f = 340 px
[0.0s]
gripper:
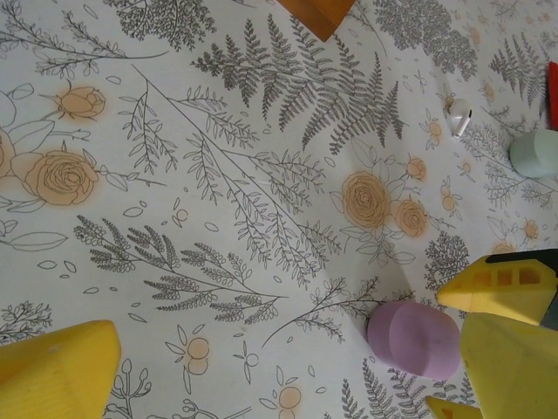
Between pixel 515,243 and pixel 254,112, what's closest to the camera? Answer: pixel 254,112
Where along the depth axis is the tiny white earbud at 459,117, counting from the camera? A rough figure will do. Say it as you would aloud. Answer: twenty-eight centimetres
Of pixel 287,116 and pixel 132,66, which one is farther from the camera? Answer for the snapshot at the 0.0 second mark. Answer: pixel 287,116
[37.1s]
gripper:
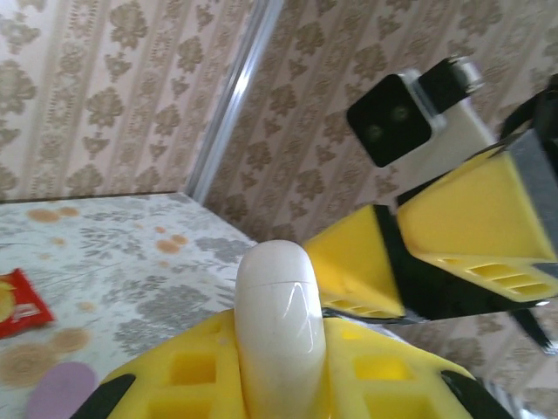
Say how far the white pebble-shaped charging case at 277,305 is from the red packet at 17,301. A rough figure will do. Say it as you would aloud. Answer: thirty-seven centimetres
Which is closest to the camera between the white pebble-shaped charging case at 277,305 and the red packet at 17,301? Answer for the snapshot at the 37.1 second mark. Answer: the white pebble-shaped charging case
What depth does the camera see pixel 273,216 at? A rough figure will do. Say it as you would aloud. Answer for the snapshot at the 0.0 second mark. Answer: twenty centimetres
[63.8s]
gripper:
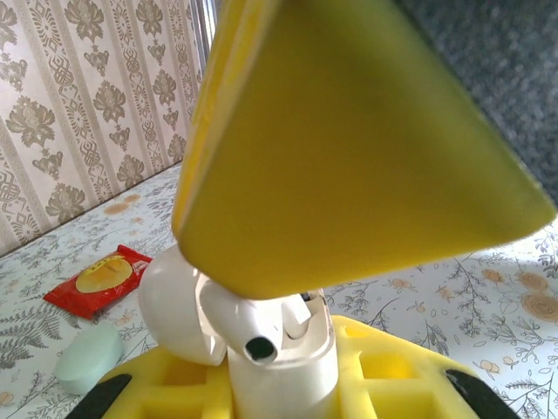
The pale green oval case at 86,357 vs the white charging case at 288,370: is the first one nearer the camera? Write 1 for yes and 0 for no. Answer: 0
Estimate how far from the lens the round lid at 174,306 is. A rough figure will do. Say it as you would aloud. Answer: six centimetres
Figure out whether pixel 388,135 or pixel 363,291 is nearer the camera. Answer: pixel 388,135
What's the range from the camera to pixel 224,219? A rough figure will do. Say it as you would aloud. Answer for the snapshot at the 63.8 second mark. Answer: four centimetres
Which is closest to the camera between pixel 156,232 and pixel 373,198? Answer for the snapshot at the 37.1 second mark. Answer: pixel 156,232
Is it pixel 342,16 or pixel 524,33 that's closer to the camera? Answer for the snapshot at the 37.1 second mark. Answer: pixel 524,33
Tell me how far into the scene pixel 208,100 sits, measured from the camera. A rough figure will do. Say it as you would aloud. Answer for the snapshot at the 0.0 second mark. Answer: twenty centimetres
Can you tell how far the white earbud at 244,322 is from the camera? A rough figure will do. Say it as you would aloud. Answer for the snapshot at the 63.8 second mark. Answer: five centimetres
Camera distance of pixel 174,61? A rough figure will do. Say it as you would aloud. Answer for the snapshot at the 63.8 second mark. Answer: seventy-three centimetres
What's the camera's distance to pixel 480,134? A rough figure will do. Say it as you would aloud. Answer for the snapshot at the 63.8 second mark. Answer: three centimetres
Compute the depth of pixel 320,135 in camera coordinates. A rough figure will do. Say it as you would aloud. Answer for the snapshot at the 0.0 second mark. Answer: twenty-three centimetres
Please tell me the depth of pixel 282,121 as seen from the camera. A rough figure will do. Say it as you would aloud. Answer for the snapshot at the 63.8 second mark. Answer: three centimetres
